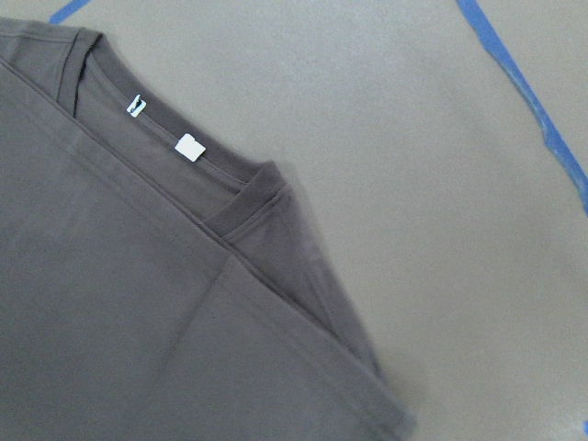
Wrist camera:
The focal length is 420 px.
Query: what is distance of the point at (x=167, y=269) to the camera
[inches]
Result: ~11.2 inches.
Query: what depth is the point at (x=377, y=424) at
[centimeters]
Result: ~24.6 centimeters.
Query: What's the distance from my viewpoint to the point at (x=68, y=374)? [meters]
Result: ~0.296 meters.
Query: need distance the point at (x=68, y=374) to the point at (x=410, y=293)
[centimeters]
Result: ~23.9 centimeters.
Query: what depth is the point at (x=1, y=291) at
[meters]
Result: ~0.315 meters.
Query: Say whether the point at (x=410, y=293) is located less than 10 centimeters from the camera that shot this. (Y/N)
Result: N.
